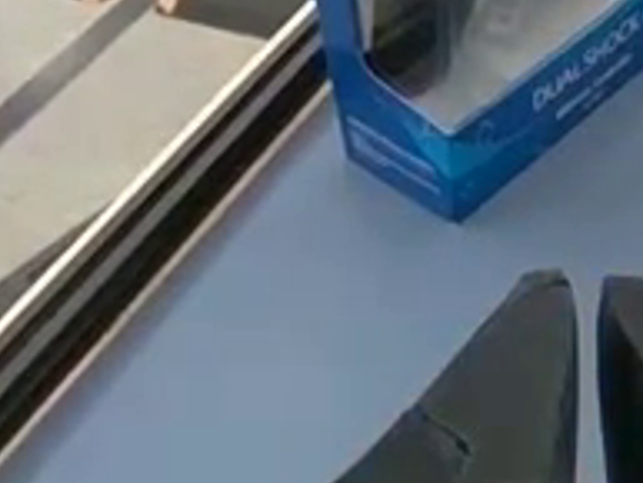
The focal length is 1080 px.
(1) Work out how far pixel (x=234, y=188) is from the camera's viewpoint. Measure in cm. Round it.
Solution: The depth of pixel (x=234, y=188) is 48cm.
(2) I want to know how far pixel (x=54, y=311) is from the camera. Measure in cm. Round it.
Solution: Measured from the camera, pixel (x=54, y=311) is 42cm away.
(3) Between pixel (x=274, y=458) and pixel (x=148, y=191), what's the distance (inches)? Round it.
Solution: The distance of pixel (x=274, y=458) from pixel (x=148, y=191) is about 5in.
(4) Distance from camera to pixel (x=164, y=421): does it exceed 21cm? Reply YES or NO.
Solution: YES
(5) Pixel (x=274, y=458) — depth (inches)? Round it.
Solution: In this image, the depth of pixel (x=274, y=458) is roughly 15in.
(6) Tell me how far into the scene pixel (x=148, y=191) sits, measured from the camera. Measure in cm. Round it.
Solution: From the viewpoint of this photo, pixel (x=148, y=191) is 46cm away.
